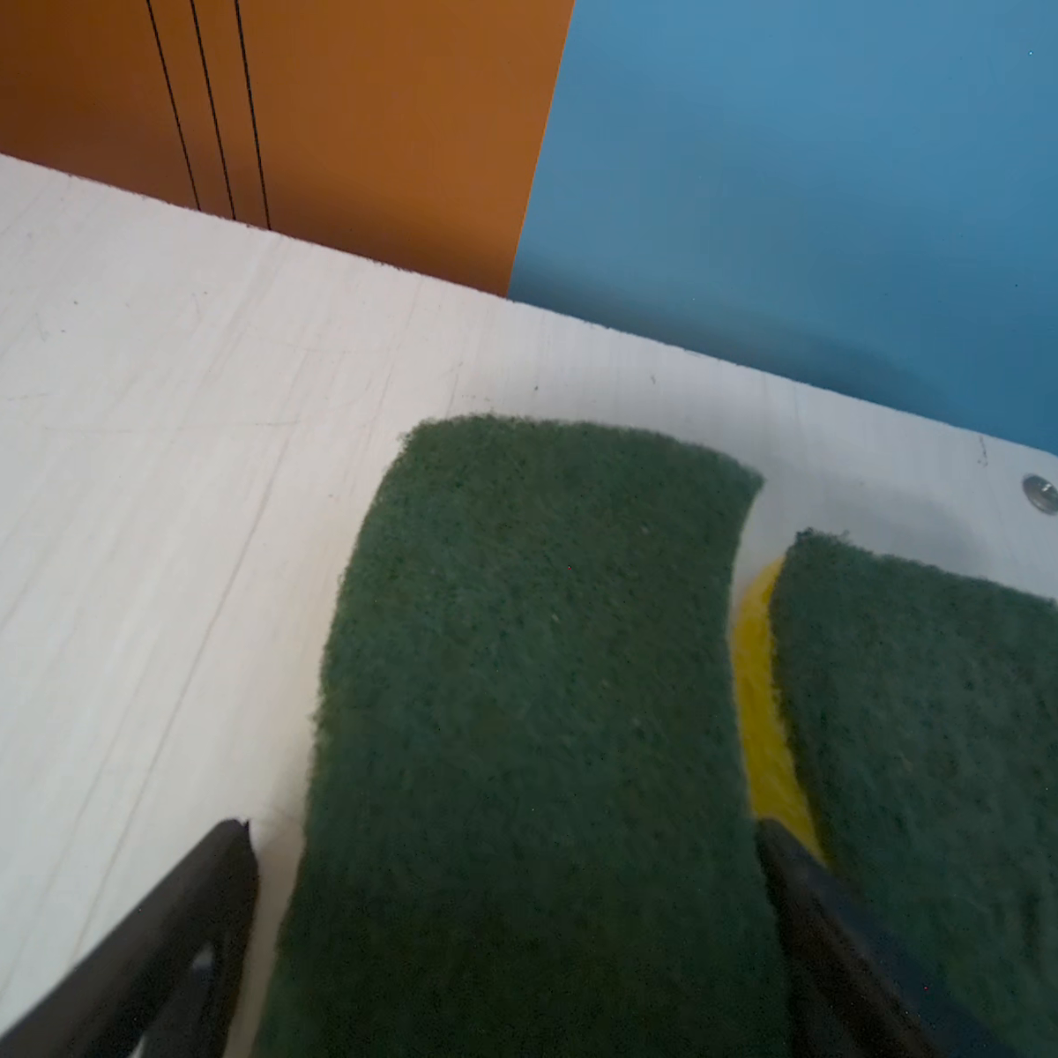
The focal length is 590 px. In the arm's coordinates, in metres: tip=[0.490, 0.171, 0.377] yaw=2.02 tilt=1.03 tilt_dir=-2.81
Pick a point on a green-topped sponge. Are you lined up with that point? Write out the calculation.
Green-topped sponge: pixel (531, 686)
Going straight down, the gripper lands at: (499, 851)
Offset right in the picture ≈ 0.003 m
Offset up in the picture ≈ 0.023 m
Picture right, in the arm's axes = (cos(yaw), sin(yaw)) = (cos(2.02), sin(2.02)) = (-0.434, 0.901)
Picture up, in the arm's axes = (-sin(yaw), cos(yaw)) = (-0.901, -0.434)
Move = offset right × picture right + offset up × picture up = 0.003 × (-0.434, 0.901) + 0.023 × (-0.901, -0.434) = (-0.022, -0.007) m
Goal = tip + move = (0.490, 0.171) + (-0.022, -0.007) = (0.468, 0.164) m
Length of the move = √((-0.022)² + (-0.007)²) = 0.023 m
Lined up (within 0.02 m)? 0.023 ≥ 0.02, so no
